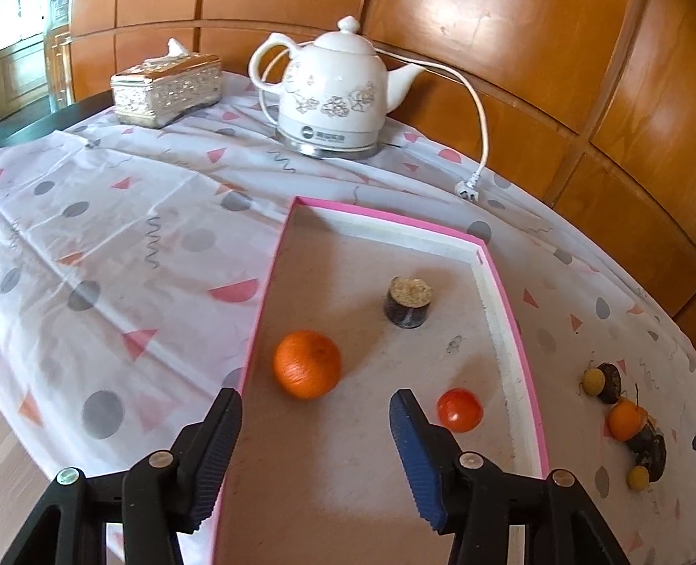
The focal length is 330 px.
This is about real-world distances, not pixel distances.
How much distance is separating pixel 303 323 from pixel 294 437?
82 millimetres

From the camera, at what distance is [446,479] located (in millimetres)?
68

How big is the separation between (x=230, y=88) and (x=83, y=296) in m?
0.525

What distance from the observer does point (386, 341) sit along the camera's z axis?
231 millimetres

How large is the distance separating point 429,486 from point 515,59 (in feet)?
1.742

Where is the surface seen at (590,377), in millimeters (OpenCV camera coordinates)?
(246, 87, 255)

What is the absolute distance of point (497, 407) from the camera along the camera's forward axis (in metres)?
0.213

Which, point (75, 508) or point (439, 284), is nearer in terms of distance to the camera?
point (75, 508)

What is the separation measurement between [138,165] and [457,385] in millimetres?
413

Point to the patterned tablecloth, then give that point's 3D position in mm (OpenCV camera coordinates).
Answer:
(102,256), at (-207, -26, 225)

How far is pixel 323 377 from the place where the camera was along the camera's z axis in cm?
17.0

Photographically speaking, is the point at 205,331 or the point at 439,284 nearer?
the point at 205,331

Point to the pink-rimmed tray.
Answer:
(514,310)

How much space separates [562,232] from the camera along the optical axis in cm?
43.9

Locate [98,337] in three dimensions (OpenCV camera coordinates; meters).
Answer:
(-0.170, 0.035, 0.176)

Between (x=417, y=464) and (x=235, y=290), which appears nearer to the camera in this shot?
(x=417, y=464)

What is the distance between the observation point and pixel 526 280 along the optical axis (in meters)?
0.344

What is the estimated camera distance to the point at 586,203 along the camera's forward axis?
428 millimetres

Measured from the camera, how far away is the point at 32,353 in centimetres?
15.2

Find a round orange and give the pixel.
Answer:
(308,364)
